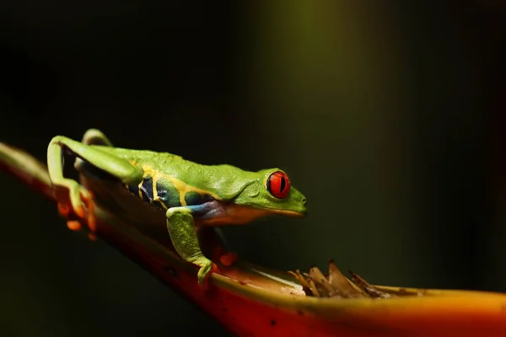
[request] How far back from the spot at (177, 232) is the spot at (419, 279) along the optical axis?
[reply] 6.0 cm.
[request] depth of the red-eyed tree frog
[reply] Close to 14.3 cm.
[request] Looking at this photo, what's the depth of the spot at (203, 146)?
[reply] I'd say 20.0 cm.
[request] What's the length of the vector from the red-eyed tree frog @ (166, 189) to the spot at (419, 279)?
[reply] That's roughly 9.1 cm.
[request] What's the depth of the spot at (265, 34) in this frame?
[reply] Estimated at 20.1 cm.
